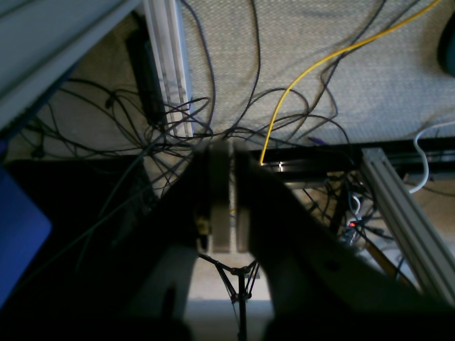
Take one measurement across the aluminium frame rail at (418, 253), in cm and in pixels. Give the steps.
Physical size: about 8.4 cm
Edge pixels: (406, 261), (441, 240)
Size in the image = sqrt((441 - 406)^2 + (261 - 240)^2) = 41 px
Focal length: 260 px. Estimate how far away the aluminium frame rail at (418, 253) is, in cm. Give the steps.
Distance = focal length * physical size / size in the image = 260 * 8.4 / 41 = 53.3 cm
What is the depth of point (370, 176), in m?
0.713
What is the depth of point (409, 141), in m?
0.785
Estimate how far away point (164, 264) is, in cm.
6.7
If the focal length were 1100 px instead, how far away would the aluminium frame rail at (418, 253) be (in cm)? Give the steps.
Distance = focal length * physical size / size in the image = 1100 * 8.4 / 41 = 225.4 cm
